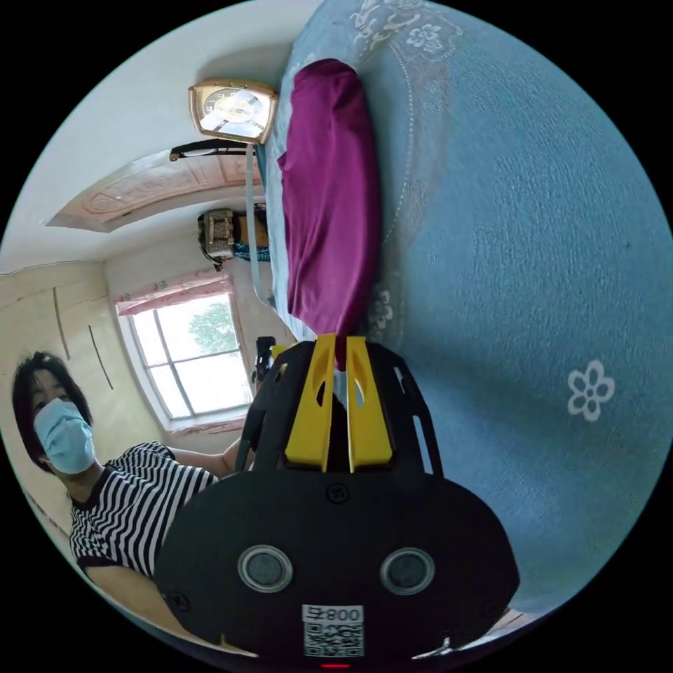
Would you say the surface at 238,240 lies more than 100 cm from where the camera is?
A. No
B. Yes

B

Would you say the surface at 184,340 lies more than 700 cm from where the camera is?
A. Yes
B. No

B

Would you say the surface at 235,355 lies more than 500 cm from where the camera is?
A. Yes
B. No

B

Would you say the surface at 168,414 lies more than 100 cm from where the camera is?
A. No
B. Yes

B

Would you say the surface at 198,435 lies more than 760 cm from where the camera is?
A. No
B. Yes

A

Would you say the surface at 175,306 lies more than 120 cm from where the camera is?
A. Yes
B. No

A

